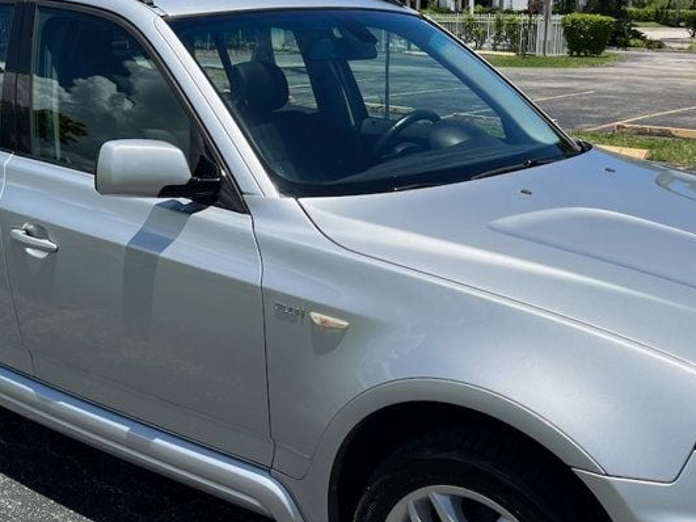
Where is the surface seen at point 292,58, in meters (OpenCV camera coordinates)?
(-0.18, -0.67, 3.50)

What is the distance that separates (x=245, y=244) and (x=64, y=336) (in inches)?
35.2

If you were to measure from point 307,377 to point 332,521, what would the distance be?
42cm

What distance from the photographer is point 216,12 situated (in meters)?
3.38

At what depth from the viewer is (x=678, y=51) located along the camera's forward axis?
1838 inches

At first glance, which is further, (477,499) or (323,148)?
(323,148)

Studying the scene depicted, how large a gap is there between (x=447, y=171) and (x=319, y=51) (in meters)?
0.72

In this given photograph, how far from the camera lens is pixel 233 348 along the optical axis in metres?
2.90

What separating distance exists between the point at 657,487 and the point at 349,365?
841mm

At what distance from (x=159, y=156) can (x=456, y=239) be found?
2.77ft

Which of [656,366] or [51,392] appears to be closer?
[656,366]

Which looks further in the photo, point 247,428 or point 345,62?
point 345,62

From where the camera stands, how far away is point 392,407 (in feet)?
8.40

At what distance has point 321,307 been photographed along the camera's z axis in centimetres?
268

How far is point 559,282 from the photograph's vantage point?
244 centimetres

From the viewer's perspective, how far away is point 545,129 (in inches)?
154

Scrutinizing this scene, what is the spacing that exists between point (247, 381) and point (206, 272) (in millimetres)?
328

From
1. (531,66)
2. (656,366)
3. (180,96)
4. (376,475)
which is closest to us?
(656,366)

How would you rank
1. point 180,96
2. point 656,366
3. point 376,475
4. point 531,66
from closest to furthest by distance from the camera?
point 656,366 < point 376,475 < point 180,96 < point 531,66

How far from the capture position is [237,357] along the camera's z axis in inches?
114

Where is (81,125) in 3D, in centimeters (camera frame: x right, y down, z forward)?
(-87, -44, 344)

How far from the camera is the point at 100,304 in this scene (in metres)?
3.26

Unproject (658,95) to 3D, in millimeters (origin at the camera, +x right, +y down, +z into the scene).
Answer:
(6491, -3455, 21517)
